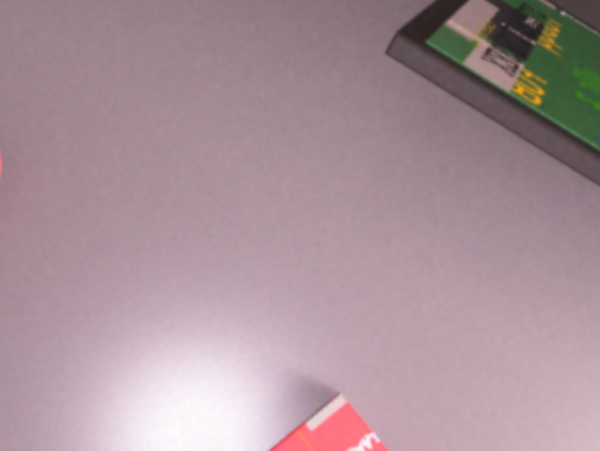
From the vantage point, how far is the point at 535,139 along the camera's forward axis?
35.9 cm

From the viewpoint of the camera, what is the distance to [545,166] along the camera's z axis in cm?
54.6

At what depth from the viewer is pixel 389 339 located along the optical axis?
538mm

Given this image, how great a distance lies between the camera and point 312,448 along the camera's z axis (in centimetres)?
50.9
